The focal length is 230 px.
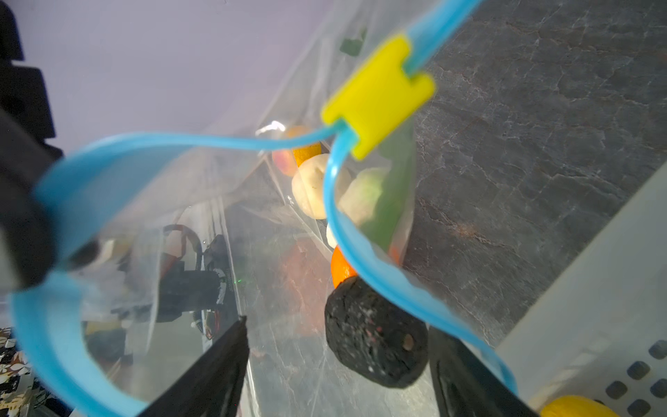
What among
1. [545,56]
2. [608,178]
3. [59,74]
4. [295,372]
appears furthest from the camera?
[59,74]

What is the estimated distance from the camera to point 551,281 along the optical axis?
169 millimetres

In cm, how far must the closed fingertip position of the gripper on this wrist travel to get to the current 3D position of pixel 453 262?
15.7

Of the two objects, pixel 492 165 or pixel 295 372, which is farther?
pixel 295 372

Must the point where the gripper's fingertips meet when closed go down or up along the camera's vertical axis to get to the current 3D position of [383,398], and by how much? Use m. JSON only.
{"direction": "down", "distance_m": 0.125}

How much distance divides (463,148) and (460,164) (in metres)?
0.016

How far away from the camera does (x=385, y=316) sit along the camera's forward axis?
0.118 metres

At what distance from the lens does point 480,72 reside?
0.764ft

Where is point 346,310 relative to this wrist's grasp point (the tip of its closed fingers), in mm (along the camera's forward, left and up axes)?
(36, -6, -7)

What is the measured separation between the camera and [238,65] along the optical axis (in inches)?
18.48

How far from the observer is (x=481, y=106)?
22.5 centimetres

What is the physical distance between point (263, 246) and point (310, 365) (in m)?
0.181

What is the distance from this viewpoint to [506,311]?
18.0cm

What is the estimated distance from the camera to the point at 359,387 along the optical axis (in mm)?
238

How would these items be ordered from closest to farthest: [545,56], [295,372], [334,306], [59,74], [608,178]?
[334,306] < [608,178] < [545,56] < [295,372] < [59,74]

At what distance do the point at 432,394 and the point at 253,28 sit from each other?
570mm

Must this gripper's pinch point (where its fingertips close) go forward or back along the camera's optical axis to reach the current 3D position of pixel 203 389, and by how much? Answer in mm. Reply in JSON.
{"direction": "back", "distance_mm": 31}

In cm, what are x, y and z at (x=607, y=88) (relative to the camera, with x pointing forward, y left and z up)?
(17.3, -20.0, 7.7)

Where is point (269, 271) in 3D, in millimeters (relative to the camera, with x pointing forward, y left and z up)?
(366, 106, -104)

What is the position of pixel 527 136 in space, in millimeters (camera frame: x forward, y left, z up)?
(197, -159, 50)

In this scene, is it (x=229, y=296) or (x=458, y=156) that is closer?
(x=458, y=156)

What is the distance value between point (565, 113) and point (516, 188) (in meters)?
0.064

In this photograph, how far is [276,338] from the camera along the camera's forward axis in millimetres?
325

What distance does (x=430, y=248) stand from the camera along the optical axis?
22.5cm

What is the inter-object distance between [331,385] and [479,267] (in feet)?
0.643

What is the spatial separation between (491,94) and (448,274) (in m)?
0.163
